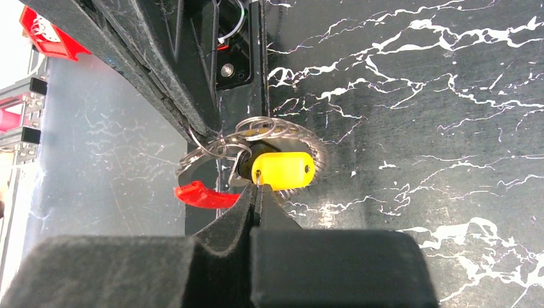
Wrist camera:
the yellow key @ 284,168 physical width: 2.2 centimeters
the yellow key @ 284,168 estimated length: 3.8 centimeters
